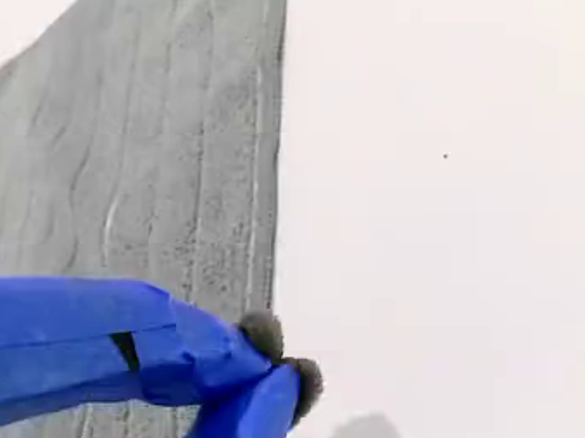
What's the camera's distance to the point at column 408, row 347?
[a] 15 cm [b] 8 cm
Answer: [a]
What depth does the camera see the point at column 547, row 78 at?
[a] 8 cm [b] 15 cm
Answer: [b]
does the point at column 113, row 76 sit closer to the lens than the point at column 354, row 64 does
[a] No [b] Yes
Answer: [a]
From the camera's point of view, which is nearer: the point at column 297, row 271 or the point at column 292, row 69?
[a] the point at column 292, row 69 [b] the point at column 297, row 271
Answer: [b]
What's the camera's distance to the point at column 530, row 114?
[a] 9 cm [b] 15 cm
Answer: [b]
